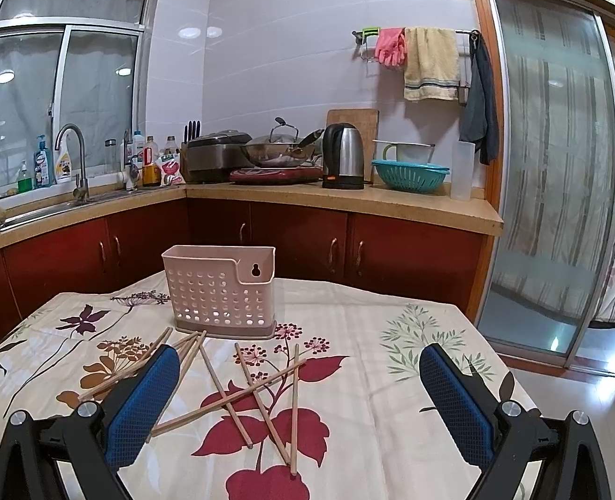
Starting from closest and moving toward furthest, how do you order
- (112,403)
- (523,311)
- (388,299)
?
(112,403), (388,299), (523,311)

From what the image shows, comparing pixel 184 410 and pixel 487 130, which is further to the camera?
pixel 487 130

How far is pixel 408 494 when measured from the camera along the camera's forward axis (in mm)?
199

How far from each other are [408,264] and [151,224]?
91.7cm

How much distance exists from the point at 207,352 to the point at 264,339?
0.327 ft

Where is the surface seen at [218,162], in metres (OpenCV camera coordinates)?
(-0.391, -0.391, 1.204)

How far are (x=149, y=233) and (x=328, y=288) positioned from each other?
2.430ft

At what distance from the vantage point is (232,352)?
43.3 cm

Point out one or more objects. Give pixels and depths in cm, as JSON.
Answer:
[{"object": "tabletop", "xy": [394, 386], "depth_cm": 36.4}]

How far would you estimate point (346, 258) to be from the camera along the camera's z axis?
2.727 feet

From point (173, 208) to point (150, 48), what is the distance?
114.2cm

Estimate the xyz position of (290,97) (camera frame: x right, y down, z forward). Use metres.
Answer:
(-0.083, -0.809, 1.383)

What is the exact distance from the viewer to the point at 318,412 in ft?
1.049

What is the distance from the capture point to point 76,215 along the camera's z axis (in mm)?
711

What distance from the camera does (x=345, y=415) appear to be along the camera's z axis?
31.5 cm

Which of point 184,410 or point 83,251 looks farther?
point 83,251

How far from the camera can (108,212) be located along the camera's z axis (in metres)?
0.821

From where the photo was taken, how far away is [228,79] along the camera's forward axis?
1548mm
